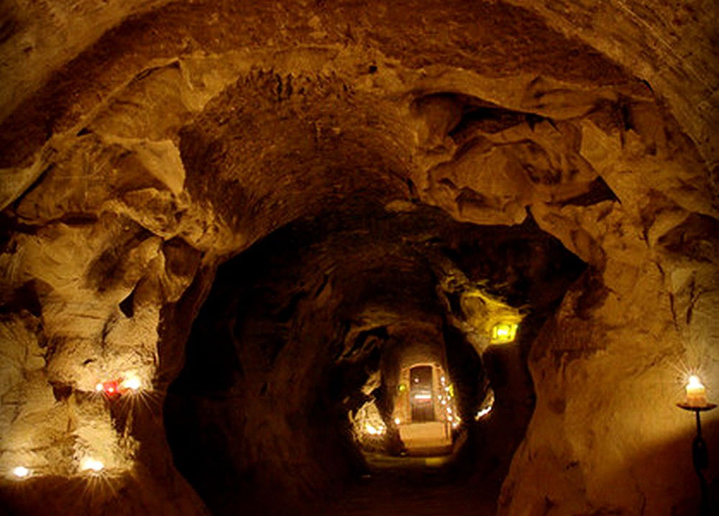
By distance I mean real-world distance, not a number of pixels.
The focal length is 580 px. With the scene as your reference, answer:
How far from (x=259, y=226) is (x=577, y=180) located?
11.0 ft

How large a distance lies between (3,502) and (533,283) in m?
6.92

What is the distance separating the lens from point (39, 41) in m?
3.08

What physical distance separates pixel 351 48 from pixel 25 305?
3.20 meters

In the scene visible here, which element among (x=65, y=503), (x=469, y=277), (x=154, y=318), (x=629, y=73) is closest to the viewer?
(x=629, y=73)

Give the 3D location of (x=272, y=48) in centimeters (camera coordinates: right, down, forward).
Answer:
(-56, -136, 376)

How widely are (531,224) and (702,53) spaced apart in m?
5.16

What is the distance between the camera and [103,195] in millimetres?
4426

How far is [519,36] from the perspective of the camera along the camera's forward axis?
11.6ft

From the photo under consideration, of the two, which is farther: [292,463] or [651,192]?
[292,463]

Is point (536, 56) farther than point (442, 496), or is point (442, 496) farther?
point (442, 496)

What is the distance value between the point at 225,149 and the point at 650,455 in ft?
13.2

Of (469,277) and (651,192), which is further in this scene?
(469,277)

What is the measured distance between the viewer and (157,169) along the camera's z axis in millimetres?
4477

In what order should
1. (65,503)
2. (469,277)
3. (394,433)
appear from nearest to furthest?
(65,503)
(469,277)
(394,433)

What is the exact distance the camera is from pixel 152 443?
18.1 feet

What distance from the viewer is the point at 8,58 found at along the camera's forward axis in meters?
3.00

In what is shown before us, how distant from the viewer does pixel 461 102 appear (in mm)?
4449

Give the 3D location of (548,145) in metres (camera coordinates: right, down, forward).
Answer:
(1.47, -0.88, 4.52)

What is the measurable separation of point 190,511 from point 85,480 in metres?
1.25

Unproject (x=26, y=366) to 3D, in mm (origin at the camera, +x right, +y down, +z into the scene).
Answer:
(-2645, 866, 4621)

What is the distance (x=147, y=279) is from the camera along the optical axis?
5297 mm

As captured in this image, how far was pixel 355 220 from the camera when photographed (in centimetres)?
786
